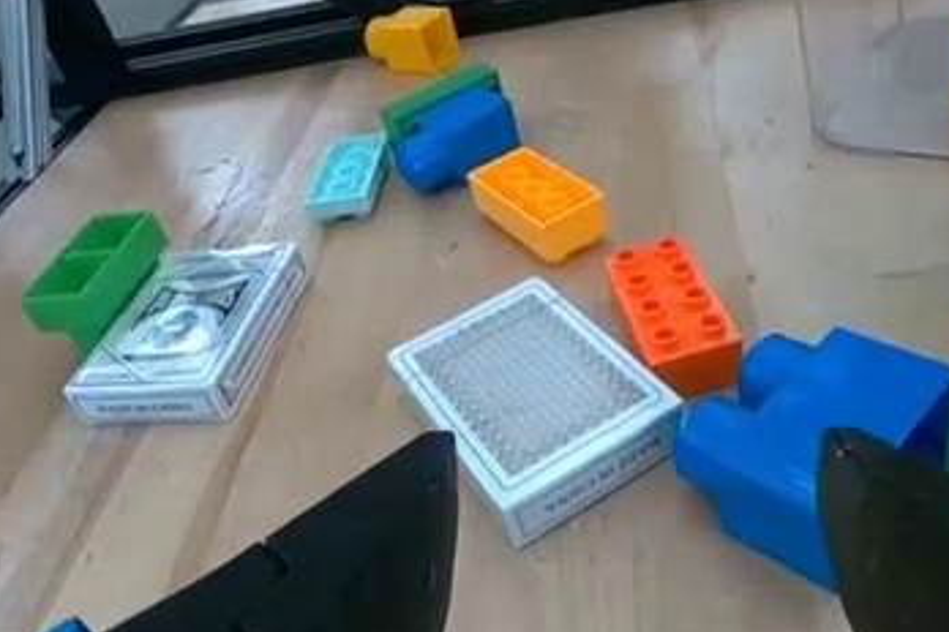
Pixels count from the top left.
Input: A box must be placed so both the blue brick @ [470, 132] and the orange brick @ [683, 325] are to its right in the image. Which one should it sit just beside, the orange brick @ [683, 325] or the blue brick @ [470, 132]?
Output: the blue brick
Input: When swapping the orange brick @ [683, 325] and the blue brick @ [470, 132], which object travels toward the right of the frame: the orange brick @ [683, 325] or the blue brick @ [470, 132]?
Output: the blue brick
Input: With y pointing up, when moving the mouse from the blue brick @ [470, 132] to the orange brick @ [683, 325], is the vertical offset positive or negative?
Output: negative
